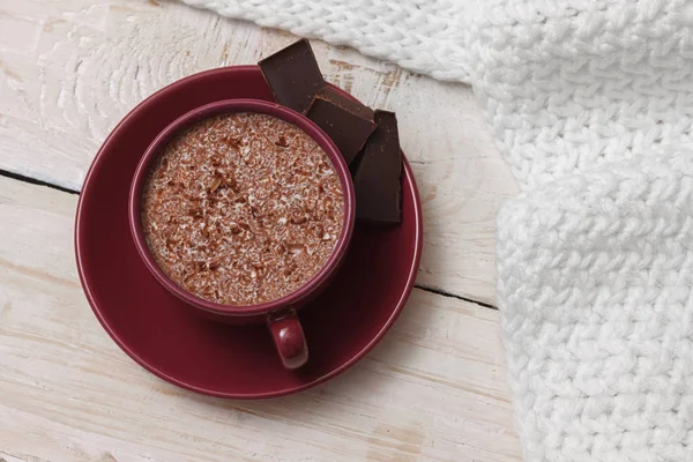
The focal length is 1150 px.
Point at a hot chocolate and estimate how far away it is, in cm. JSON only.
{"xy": [241, 208], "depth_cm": 49.0}
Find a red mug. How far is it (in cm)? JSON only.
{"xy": [276, 307], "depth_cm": 47.4}
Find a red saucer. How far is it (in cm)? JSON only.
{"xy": [207, 340], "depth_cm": 51.6}
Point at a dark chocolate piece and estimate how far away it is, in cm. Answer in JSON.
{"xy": [380, 173], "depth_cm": 51.7}
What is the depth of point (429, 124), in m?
0.556
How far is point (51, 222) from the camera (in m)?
0.546
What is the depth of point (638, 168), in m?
0.521
